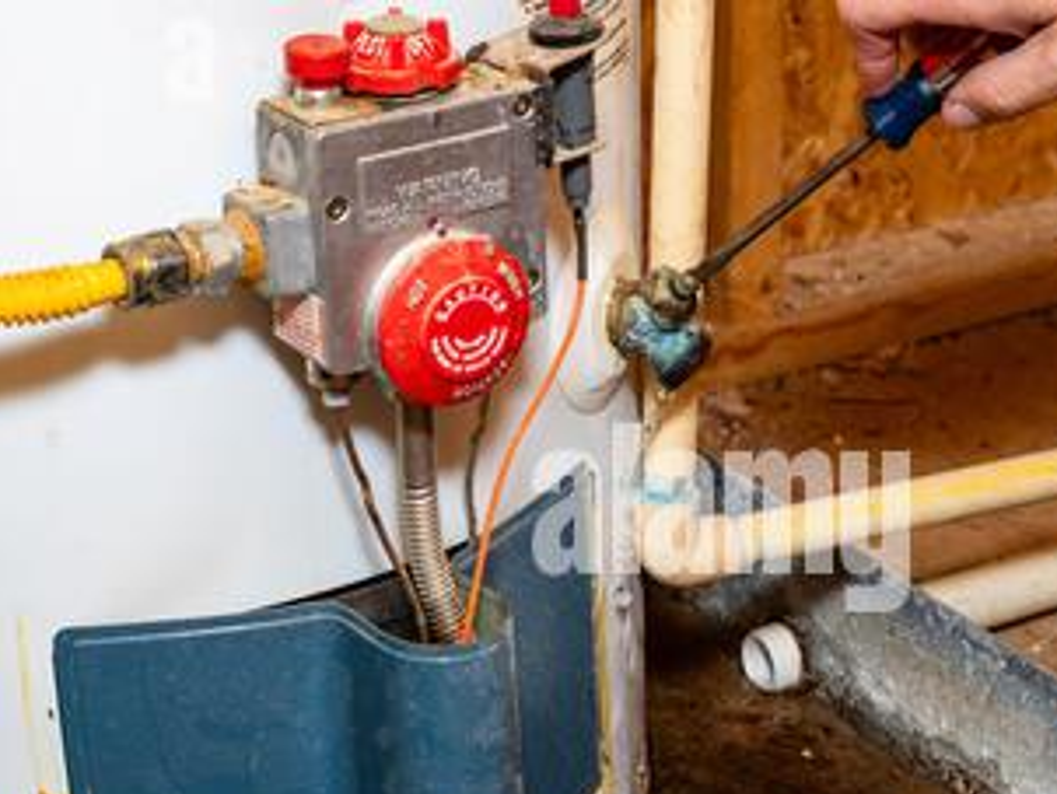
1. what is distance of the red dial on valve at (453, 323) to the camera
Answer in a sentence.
The camera depth at the red dial on valve at (453, 323) is 4.6 ft.
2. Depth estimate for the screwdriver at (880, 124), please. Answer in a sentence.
The picture puts the screwdriver at (880, 124) at a depth of 5.3 ft.
